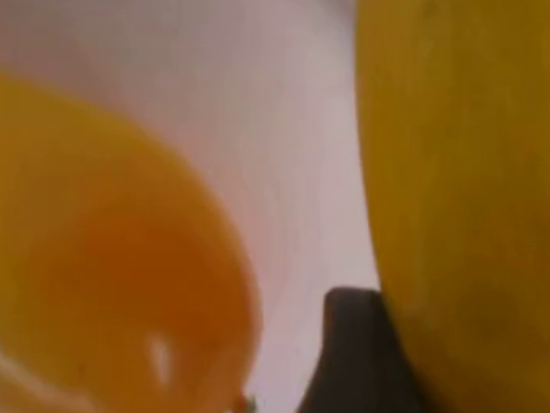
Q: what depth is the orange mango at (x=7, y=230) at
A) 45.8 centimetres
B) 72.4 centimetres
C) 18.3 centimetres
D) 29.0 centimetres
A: C)
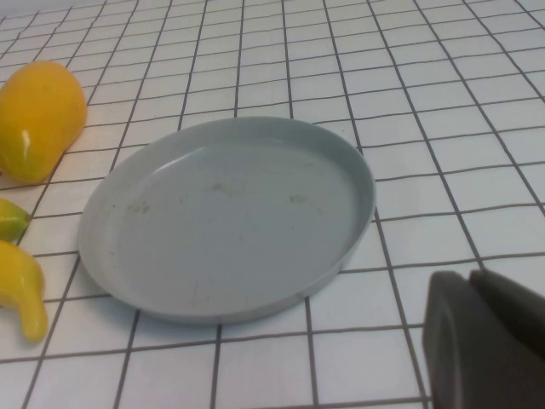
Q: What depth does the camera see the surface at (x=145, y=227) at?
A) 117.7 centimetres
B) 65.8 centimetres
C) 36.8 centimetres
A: C)
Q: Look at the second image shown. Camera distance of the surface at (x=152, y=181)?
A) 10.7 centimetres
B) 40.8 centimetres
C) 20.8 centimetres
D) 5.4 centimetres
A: B)
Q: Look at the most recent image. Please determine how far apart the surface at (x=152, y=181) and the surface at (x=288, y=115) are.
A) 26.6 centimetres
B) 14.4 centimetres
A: B)
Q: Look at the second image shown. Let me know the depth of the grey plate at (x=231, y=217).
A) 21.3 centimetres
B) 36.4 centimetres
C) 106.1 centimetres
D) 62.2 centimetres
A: B)
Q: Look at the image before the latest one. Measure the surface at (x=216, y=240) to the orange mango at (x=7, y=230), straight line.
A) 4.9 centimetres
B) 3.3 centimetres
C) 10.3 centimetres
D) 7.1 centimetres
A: A)
